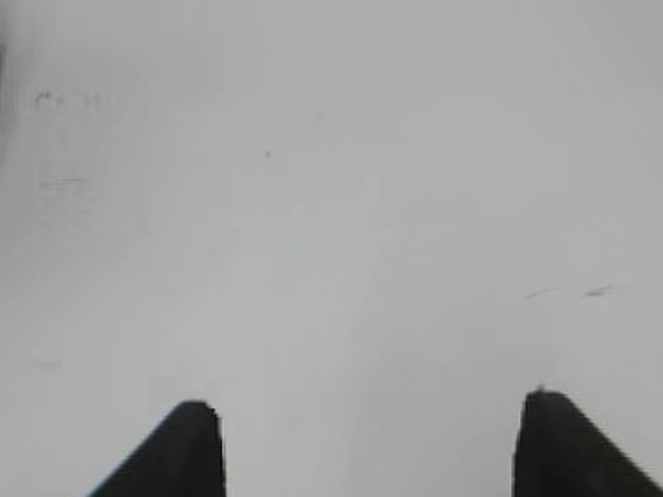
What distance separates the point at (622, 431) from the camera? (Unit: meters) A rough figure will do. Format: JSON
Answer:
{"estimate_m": 0.37}
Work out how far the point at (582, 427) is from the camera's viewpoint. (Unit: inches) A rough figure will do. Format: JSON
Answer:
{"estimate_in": 4}
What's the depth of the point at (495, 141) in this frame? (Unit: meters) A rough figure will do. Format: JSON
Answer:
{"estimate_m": 0.46}
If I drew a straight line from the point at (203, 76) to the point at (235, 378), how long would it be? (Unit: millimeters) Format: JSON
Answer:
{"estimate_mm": 182}
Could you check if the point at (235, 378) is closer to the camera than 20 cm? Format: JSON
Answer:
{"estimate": false}
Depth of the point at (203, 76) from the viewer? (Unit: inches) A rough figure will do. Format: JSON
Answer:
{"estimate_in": 19}
